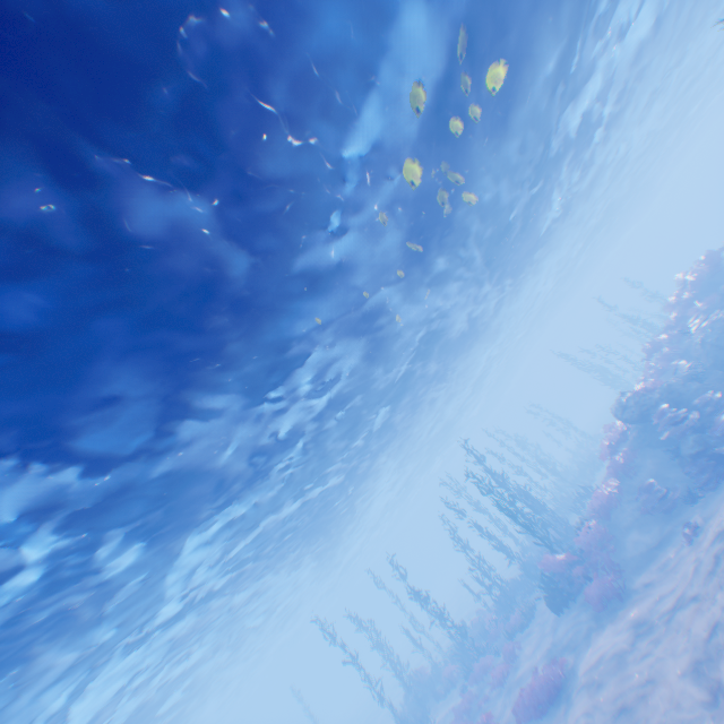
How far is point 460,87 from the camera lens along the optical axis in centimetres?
896

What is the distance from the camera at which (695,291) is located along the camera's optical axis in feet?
66.1

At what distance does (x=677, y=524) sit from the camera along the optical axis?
1322 cm

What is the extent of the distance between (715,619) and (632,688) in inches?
118

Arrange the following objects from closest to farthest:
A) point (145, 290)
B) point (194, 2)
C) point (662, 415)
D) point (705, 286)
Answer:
point (194, 2)
point (145, 290)
point (662, 415)
point (705, 286)

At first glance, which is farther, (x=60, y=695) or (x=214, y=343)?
(x=60, y=695)

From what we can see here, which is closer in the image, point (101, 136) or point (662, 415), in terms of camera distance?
point (101, 136)

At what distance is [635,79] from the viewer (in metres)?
19.5

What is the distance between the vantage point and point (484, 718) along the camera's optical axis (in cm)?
1485

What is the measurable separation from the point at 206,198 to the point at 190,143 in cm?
93

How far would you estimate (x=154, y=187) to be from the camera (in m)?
5.96

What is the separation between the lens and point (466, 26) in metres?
8.74

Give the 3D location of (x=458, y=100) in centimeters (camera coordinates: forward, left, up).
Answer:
(1013, -271, 733)

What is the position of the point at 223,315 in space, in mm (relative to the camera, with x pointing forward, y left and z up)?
(8633, 3305, 1120)

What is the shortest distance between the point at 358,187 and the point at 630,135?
27.7m

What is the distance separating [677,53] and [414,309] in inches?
953

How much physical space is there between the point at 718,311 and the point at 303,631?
266 ft

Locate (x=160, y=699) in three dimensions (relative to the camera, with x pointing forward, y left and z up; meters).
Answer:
(24.83, 13.85, -23.16)

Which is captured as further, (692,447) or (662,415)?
(662,415)

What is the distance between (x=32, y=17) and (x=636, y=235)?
101723mm

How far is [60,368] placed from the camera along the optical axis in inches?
260

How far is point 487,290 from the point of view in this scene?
22.9m

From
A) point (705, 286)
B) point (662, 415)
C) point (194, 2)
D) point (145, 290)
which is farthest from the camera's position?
point (705, 286)
